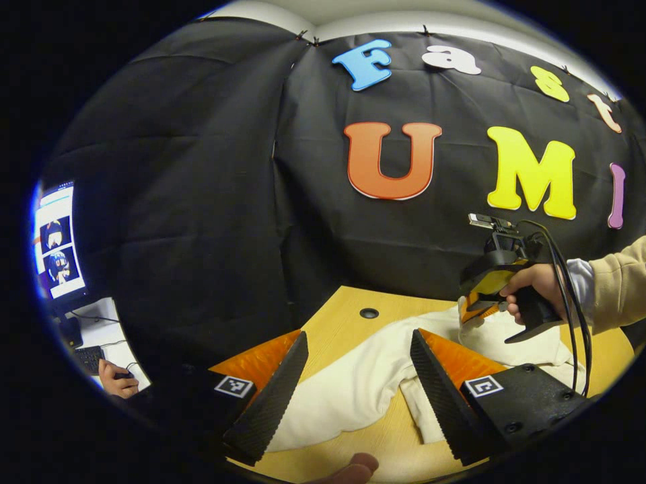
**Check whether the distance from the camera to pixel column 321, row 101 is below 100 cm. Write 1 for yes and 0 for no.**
1

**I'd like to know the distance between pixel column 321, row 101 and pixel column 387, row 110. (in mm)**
~251 mm

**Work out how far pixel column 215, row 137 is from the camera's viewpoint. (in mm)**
~557 mm

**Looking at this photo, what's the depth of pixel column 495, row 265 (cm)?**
~18.5 cm

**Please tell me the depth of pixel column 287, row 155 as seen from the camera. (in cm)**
~70.2 cm

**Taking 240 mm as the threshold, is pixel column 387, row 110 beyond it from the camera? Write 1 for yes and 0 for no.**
1

